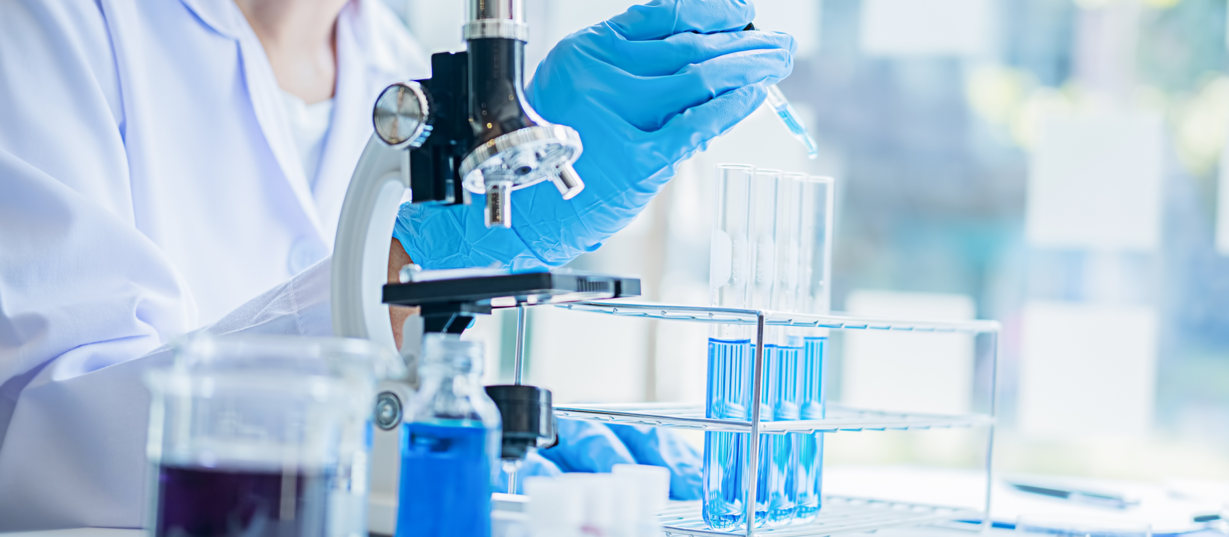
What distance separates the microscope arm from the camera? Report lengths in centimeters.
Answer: about 57.0 centimetres
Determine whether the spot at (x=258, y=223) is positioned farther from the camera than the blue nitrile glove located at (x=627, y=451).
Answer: yes
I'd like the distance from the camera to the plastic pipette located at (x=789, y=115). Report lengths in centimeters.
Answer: about 67.3 centimetres
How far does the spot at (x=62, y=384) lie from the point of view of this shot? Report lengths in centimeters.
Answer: about 67.5 centimetres
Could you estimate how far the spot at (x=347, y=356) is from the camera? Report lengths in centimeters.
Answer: about 48.1 centimetres
